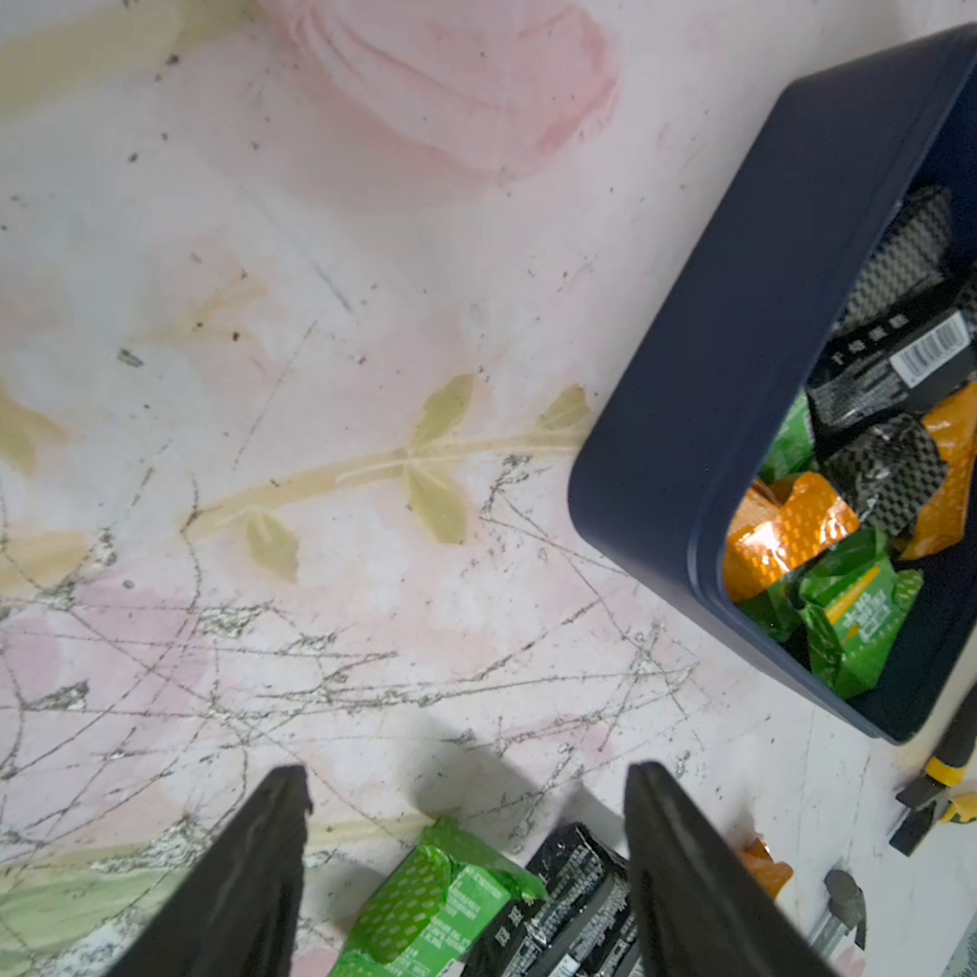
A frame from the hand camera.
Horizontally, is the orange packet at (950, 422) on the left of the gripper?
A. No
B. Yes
A
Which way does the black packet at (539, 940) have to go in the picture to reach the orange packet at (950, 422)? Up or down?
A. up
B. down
A
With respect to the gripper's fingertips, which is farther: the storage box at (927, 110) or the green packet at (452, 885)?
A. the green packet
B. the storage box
B
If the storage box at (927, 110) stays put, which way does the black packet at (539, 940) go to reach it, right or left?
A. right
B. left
A
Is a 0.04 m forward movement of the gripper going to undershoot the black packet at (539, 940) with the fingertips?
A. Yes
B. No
A
